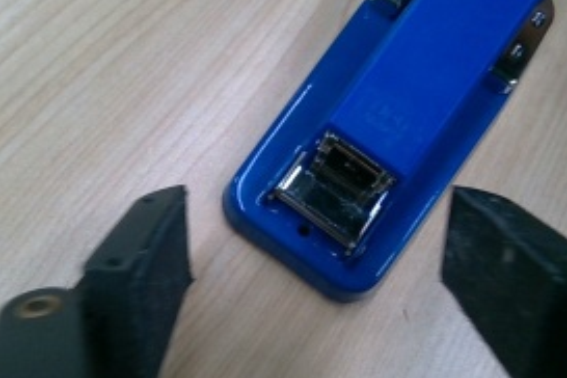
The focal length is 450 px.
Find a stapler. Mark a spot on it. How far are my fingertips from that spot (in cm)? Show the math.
Where the fingertips would meet: pixel (312, 220), depth: about 11.2 cm
Stapler: pixel (414, 98), depth: about 10.2 cm
Forward = object depth - fingertip depth = 10.2 - 11.2 = -1.0 cm
Right of the fingertips: about 2.2 cm
Down from the fingertips: about -2.8 cm
Straight-line distance = sqrt(forward^2 + right^2 + down^2) = sqrt((-1.0)^2 + 2.2^2 + (-2.8)^2) = 3.7 cm
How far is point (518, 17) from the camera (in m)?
0.105
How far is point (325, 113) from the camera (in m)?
0.135
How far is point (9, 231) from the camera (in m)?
0.119
